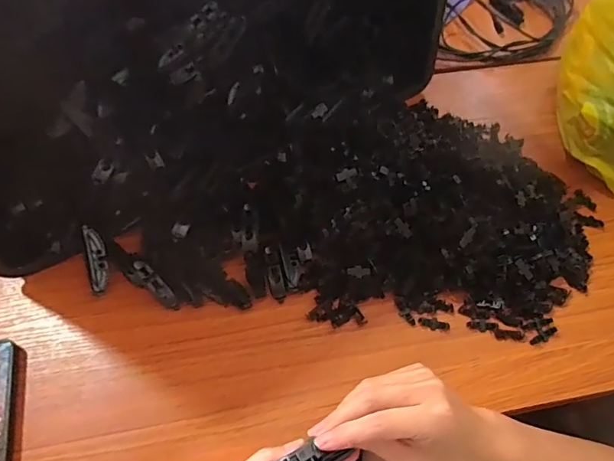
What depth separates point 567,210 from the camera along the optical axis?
1.875ft

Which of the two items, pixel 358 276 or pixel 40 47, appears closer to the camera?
pixel 358 276

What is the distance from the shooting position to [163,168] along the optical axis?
24.07 inches

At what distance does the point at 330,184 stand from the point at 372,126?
13.7 cm

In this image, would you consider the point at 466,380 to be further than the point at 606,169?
No

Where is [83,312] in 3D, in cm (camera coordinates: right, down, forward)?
(-24.7, 9.5, 57.4)

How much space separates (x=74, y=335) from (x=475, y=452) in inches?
17.80

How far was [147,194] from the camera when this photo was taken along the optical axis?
60.2cm

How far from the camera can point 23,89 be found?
71.9cm

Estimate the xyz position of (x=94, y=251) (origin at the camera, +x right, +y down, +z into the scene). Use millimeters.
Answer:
(-238, 28, 589)

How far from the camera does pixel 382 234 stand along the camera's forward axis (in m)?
0.538

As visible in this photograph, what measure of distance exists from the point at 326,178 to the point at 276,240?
0.095 m

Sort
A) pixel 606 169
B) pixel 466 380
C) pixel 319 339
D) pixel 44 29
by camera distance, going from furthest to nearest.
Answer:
pixel 44 29 → pixel 606 169 → pixel 319 339 → pixel 466 380

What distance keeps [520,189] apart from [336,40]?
342 mm

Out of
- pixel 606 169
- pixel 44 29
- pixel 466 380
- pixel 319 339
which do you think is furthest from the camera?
pixel 44 29

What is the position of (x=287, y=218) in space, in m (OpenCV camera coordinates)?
(-0.020, -0.012, 0.581)

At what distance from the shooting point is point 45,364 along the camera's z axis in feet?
1.796

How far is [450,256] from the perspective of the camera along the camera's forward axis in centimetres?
52.1

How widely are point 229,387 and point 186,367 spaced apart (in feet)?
0.174

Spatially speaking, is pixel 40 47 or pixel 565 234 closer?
pixel 565 234

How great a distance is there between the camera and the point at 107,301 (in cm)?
57.8

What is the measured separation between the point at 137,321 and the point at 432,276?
0.340 meters

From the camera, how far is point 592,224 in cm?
56.5
